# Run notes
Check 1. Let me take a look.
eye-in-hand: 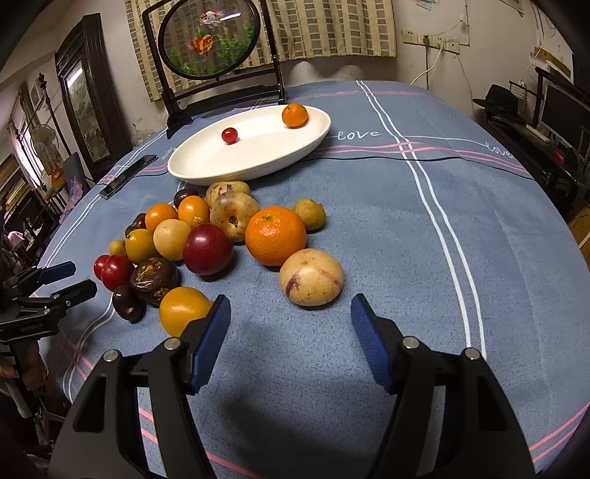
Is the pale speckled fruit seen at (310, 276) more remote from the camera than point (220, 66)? No
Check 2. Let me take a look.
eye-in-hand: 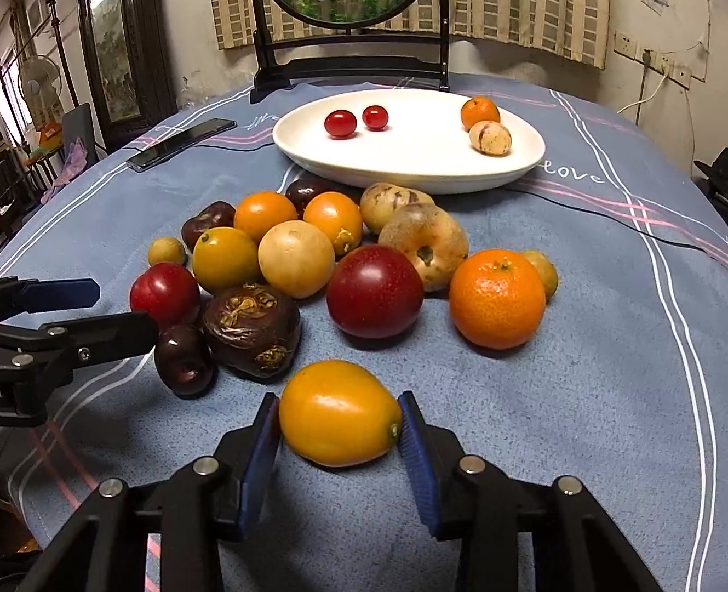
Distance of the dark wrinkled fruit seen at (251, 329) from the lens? 131 millimeters
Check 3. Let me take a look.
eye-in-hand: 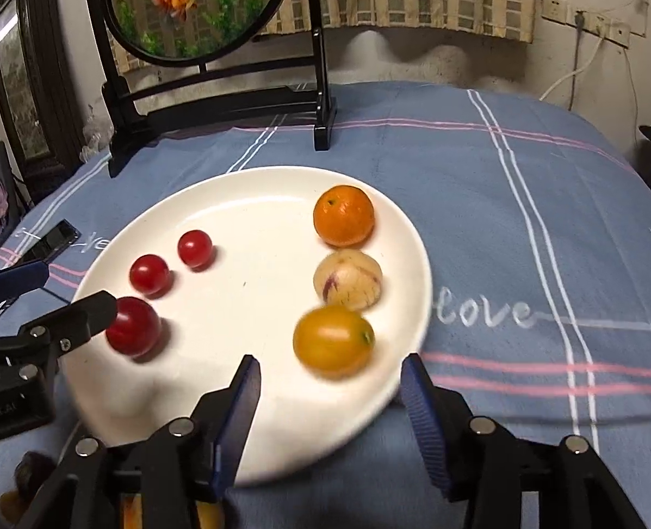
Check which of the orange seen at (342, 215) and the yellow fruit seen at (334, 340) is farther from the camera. The orange
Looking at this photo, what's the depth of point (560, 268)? 204 millimeters
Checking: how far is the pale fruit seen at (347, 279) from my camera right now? 188 millimeters
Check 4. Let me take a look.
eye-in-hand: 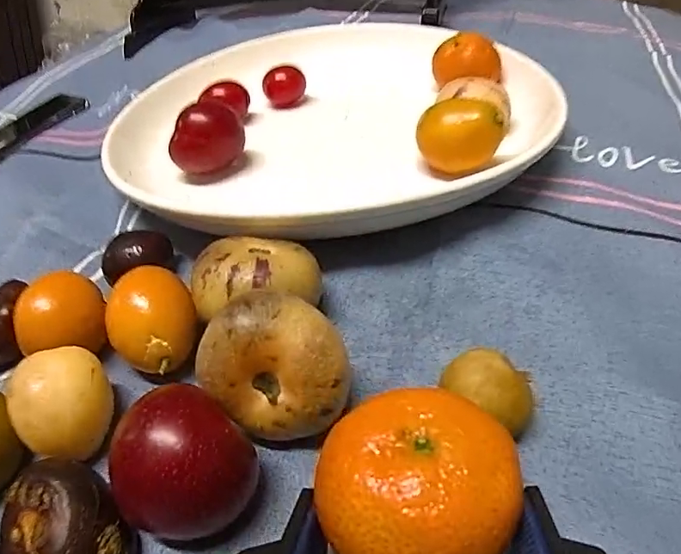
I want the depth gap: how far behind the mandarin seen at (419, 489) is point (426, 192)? 102 millimeters
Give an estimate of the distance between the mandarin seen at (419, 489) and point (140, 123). 288 millimeters
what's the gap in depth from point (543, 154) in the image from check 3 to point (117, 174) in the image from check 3 130 millimeters
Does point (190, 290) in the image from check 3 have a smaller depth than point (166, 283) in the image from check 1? No
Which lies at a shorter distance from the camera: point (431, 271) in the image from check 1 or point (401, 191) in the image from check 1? Point (431, 271) in the image from check 1
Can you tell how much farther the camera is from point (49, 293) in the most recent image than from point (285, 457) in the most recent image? 25 millimeters
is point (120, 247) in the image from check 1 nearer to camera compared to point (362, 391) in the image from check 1 No
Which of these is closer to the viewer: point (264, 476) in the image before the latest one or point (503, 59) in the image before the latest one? Point (264, 476) in the image before the latest one
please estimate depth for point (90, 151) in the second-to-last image 1052 millimeters
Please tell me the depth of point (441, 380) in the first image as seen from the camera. 57 millimeters
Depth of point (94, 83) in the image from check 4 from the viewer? 472 millimeters
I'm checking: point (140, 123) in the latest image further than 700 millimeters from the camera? No
